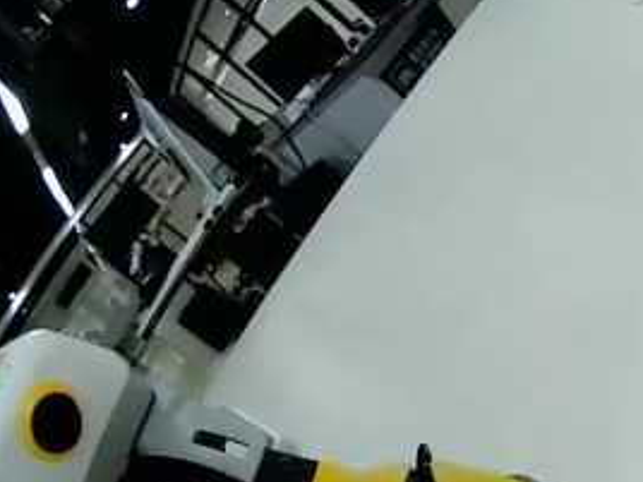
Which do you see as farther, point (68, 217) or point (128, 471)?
point (68, 217)

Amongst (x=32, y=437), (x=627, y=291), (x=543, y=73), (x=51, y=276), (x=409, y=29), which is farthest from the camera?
(x=51, y=276)

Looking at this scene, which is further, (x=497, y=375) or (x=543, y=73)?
(x=543, y=73)

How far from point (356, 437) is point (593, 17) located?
39.0cm

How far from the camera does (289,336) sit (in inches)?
18.43

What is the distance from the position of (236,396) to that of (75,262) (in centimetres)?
546.8

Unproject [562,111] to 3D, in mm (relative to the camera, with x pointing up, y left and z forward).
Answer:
(89, -163, 310)

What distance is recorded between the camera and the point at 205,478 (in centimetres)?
17.8

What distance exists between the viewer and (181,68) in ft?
17.427

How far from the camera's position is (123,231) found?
365.7cm

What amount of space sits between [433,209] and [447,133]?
0.433 ft

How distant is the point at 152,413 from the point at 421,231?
0.245 metres

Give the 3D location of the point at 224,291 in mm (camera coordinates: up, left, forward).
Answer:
(-410, 801, 4094)

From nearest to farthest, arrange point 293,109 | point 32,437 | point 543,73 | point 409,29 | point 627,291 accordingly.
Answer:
point 32,437 → point 627,291 → point 543,73 → point 409,29 → point 293,109

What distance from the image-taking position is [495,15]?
68.2 cm

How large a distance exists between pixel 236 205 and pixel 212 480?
596 millimetres

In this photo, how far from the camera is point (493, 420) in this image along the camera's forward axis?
18.9 centimetres

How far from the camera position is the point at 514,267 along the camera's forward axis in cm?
24.6

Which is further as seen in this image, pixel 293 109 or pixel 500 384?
pixel 293 109

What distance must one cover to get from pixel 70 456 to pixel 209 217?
57.6cm

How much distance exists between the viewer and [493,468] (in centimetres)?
17.1

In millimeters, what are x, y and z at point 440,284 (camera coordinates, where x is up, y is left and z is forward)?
(-27, -72, 301)

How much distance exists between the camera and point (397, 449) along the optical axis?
0.229m
